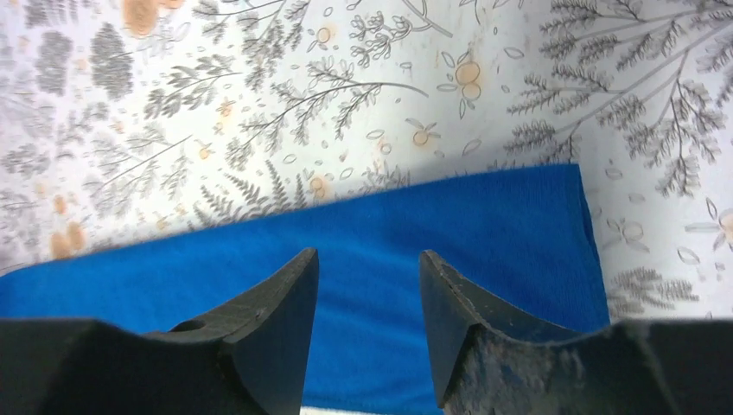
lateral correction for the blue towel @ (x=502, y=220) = right
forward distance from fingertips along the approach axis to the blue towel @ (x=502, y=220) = 0.042 metres
